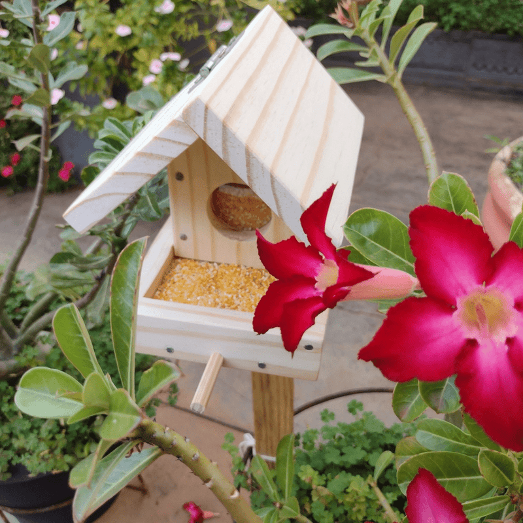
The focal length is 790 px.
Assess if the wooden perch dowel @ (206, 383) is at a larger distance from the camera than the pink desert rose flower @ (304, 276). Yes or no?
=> yes
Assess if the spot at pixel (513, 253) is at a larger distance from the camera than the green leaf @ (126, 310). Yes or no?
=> no
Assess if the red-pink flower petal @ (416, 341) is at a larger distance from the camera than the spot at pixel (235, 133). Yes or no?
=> no
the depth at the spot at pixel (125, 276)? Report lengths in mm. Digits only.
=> 396
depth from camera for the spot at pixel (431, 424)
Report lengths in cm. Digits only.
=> 41.1
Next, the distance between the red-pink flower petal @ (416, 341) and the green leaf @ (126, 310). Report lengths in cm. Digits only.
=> 15.5
